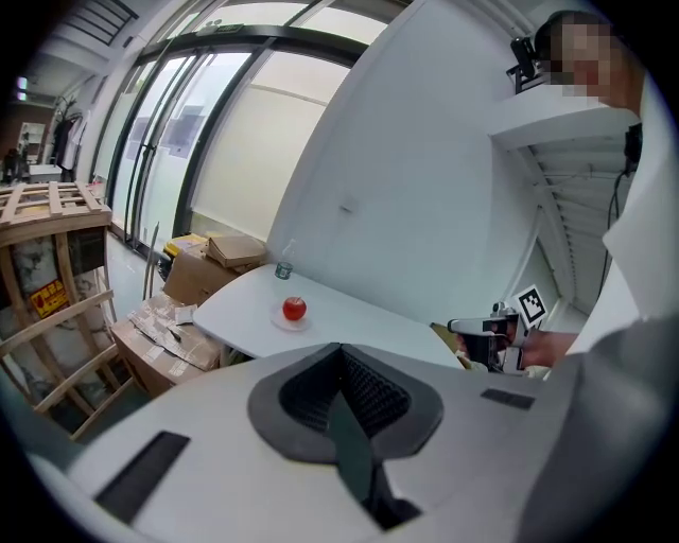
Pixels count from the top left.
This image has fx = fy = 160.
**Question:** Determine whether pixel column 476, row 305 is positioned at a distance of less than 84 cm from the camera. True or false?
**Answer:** false

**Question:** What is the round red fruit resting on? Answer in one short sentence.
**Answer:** The red fruit is resting on a small pale plate on the table.

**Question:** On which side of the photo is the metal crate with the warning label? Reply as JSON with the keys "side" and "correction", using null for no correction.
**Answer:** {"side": "left", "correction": "The crate is made of wooden slats, not metal."}

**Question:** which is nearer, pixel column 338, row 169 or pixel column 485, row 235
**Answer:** pixel column 338, row 169

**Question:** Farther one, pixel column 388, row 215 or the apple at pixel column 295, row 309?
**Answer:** pixel column 388, row 215

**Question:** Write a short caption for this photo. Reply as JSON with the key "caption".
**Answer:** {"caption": "Fisheye view over a white table with a red fruit and a bottle, as a person stands on the right"}

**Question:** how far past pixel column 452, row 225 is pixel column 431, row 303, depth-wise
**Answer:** 16.0 cm

